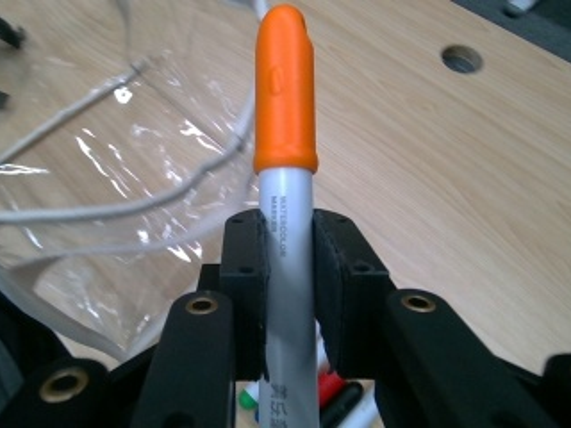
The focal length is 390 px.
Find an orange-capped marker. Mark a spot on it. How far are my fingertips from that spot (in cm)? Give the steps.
Where the fingertips would meet: pixel (283, 236), depth ≈ 11.2 cm
Orange-capped marker: pixel (286, 129), depth ≈ 12.4 cm
Forward = object depth - fingertip depth = 12.4 - 11.2 = 1.2 cm
Right of the fingertips ≈ 0.2 cm
Down from the fingertips ≈ -3.4 cm
Straight-line distance = √(forward² + right² + down²) = √(1.2² + 0.2² + (-3.4)²) = 3.6 cm
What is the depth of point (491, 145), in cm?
40.1
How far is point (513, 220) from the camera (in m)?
0.36
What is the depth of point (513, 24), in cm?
145.0
